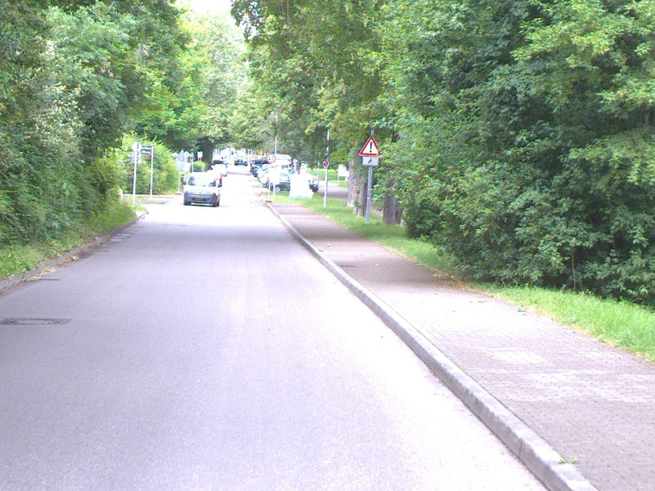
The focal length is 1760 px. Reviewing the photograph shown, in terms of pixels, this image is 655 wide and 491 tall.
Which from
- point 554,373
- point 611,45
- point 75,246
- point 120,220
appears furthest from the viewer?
point 120,220

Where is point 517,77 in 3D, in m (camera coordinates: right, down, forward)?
(3.00, -2.63, 27.70)

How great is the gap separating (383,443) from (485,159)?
728 inches

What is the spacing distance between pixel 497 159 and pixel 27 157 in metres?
7.74

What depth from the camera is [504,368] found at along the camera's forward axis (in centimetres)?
1554

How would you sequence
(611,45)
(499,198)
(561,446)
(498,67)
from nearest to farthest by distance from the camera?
1. (561,446)
2. (611,45)
3. (499,198)
4. (498,67)

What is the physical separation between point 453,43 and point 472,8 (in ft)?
2.02

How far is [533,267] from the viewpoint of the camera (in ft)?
93.0

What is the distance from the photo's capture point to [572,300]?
2355 centimetres

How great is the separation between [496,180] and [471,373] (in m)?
13.5

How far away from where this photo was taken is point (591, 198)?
27917 mm

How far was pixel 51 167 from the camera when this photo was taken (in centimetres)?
3334

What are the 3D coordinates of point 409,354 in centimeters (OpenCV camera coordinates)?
(83, 111, 1791)

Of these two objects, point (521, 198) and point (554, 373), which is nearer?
point (554, 373)

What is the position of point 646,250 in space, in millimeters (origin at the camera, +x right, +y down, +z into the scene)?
(5129, 82, 28241)

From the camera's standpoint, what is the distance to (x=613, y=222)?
28.5m

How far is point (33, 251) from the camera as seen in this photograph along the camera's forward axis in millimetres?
31672

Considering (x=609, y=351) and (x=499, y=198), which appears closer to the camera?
(x=609, y=351)

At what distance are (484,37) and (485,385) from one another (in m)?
14.8

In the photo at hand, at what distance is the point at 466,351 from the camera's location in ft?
56.2

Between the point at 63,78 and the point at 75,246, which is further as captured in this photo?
the point at 75,246

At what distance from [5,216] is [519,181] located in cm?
835

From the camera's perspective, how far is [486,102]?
95.5ft
